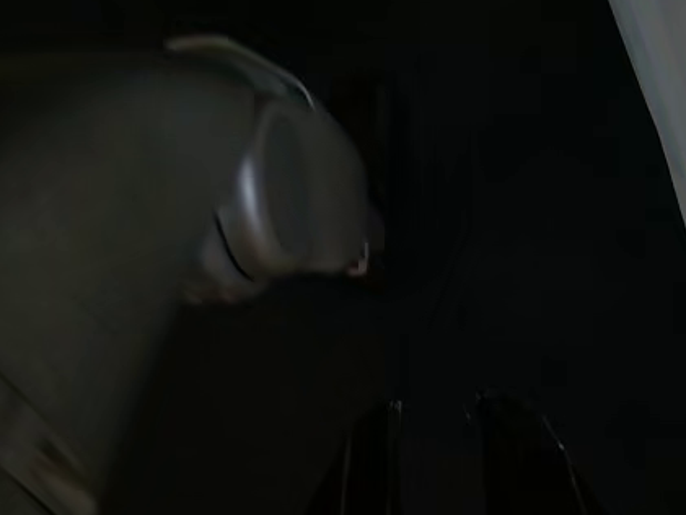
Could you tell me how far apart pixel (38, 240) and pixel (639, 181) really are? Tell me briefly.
The estimated distance from pixel (639, 181) to pixel (38, 240) is 54.8 cm.
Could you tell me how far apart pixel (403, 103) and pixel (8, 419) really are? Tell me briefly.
The estimated distance from pixel (8, 419) to pixel (403, 103) is 51.7 cm.
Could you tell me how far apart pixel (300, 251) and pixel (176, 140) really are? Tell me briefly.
The estimated distance from pixel (176, 140) to pixel (300, 251) is 9.4 cm.
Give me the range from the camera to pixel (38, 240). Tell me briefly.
The estimated depth of pixel (38, 240) from the camera is 11.4 cm.
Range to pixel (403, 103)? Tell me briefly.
Pixel (403, 103) appears at a camera distance of 58.4 cm.
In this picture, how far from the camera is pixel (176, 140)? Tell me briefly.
Pixel (176, 140) lies at roughly 16.7 cm from the camera.
